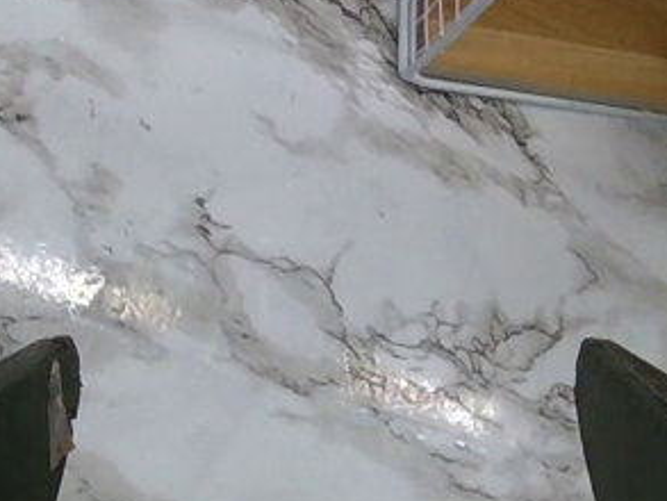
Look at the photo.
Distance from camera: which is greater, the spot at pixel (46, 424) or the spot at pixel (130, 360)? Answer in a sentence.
That would be the spot at pixel (130, 360).

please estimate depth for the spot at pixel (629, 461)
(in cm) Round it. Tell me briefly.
Roughly 12 cm from the viewpoint.

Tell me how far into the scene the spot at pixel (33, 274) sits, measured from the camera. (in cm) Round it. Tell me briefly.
Maybe 30 cm.

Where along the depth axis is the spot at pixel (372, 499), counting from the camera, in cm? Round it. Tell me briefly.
About 31 cm from the camera.

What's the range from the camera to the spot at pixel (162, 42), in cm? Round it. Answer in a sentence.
The spot at pixel (162, 42) sits about 32 cm away.

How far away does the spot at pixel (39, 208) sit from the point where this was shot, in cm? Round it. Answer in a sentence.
It's roughly 30 cm from the lens.

